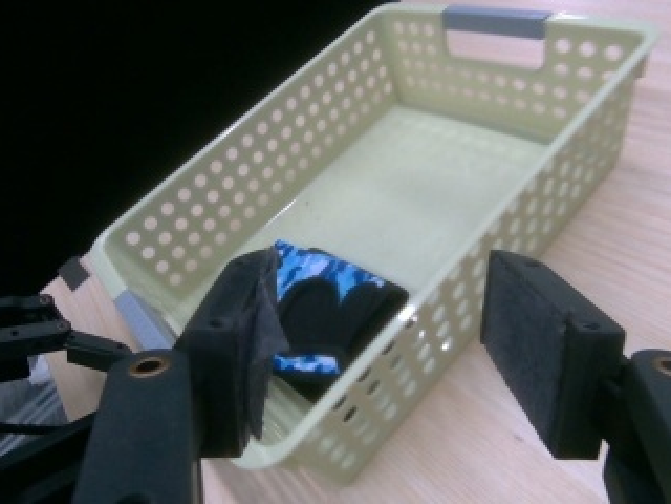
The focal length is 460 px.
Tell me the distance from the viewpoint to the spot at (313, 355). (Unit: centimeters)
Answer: 24.2 centimeters
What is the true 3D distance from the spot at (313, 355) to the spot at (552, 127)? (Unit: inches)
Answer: 8.9 inches
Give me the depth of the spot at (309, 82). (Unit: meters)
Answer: 0.345 meters
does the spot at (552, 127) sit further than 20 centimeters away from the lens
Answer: yes
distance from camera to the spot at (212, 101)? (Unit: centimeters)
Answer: 78.6 centimeters
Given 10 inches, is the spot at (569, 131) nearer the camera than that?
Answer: yes
